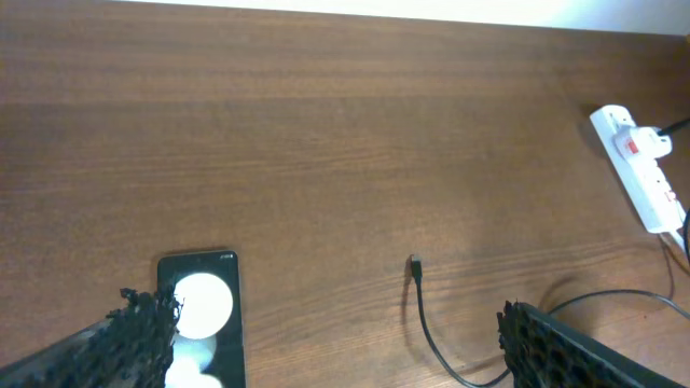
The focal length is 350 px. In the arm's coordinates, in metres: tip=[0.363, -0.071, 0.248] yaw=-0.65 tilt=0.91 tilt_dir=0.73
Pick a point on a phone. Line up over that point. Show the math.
Phone: at (209, 349)
Spot straight below the gripper: (275, 343)
Error right in the picture ≈ -0.057 m
Error up in the picture ≈ -0.007 m
Picture right, in the arm's axes = (cos(yaw), sin(yaw)) = (cos(-0.65), sin(-0.65)) = (0.796, -0.605)
Picture up, in the arm's axes = (-sin(yaw), cos(yaw)) = (0.605, 0.796)
Move = error right × picture right + error up × picture up = -0.057 × (0.796, -0.605) + (-0.007) × (0.605, 0.796) = (-0.050, 0.029) m
Target = tip + move = (0.363, -0.071) + (-0.050, 0.029) = (0.313, -0.042) m
Length of the move = √((-0.050)² + 0.029²) = 0.058 m
Lined up to begin with (within 0.02 m)? 0.058 ≥ 0.02, so no
